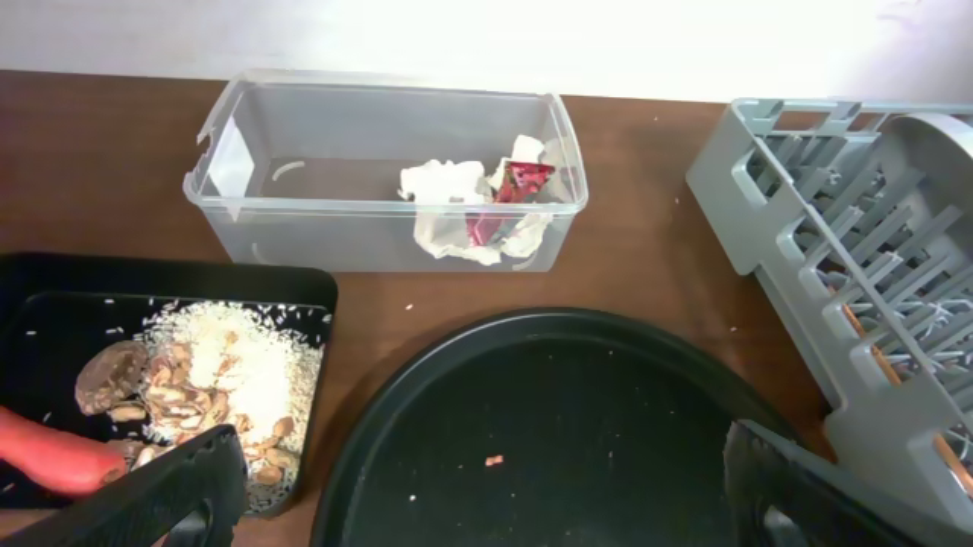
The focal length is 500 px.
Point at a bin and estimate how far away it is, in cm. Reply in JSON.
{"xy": [304, 152], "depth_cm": 52.2}
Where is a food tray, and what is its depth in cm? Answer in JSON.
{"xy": [61, 304], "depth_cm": 39.9}
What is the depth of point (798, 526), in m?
0.075
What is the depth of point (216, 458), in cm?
8.6
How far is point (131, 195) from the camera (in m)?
0.485
